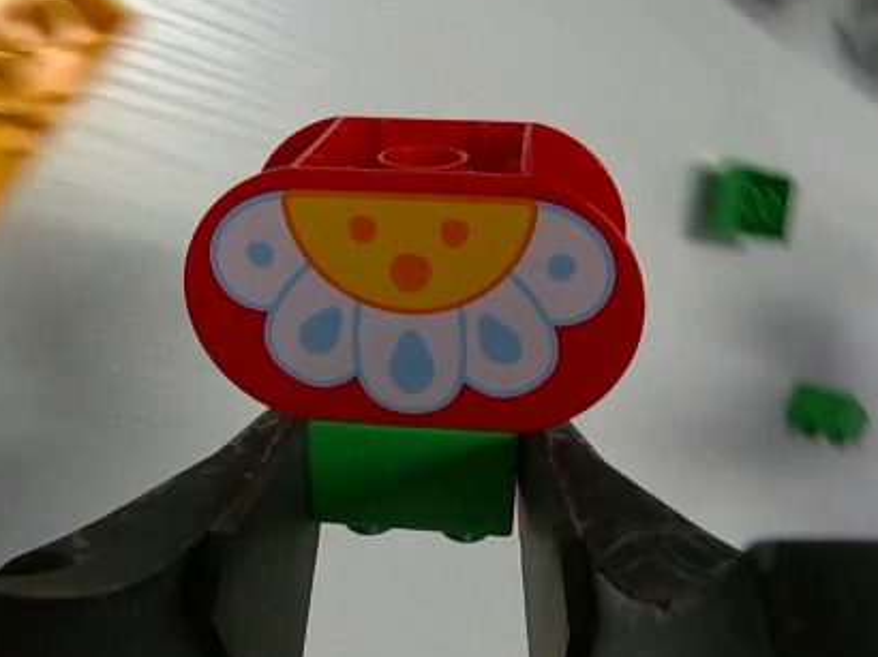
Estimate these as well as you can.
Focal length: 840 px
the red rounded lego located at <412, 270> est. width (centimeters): 6.0
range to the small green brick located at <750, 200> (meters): 0.370
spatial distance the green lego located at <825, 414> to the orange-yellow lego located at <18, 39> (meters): 0.408
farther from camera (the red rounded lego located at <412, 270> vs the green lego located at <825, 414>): green lego
